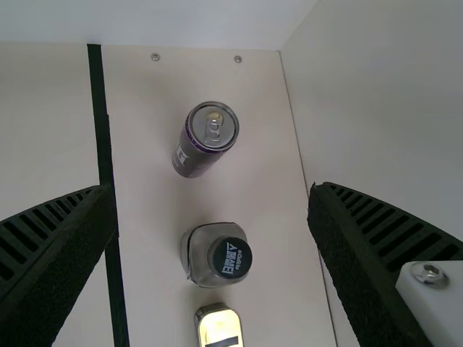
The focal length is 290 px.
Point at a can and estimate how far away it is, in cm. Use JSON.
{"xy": [211, 128], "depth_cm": 29.4}
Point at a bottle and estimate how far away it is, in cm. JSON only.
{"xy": [215, 254], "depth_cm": 25.6}
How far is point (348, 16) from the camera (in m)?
0.362
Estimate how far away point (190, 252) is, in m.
0.293
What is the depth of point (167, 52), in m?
0.459
